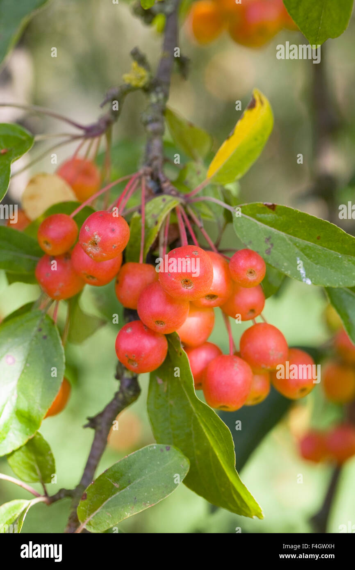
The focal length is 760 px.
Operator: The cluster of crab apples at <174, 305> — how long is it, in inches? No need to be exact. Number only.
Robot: 4
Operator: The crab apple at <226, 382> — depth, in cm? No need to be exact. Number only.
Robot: 27
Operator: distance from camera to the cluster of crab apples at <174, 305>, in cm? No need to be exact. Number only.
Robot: 25
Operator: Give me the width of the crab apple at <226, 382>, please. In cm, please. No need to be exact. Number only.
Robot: 2
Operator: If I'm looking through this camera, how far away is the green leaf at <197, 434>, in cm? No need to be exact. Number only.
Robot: 28
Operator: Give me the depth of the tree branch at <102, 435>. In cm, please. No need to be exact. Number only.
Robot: 30
